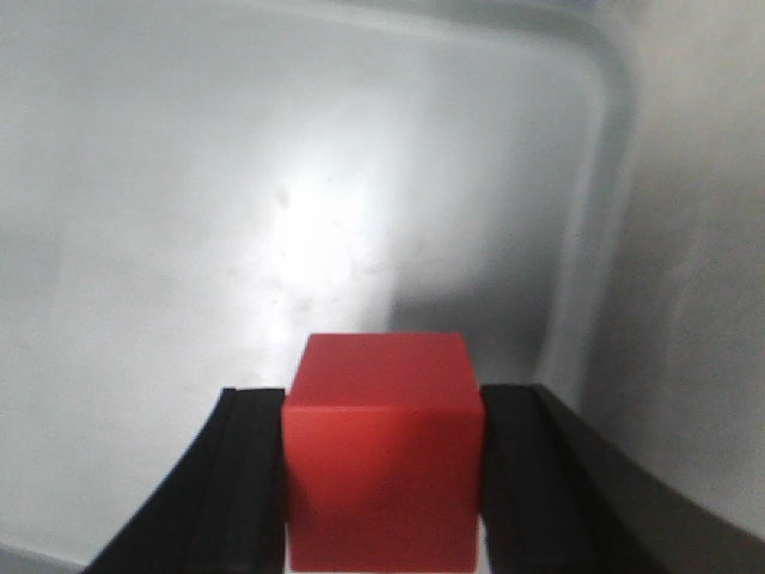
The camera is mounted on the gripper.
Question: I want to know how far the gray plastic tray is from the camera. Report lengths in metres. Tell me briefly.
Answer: Seen from the camera, the gray plastic tray lies at a depth of 0.232 m.

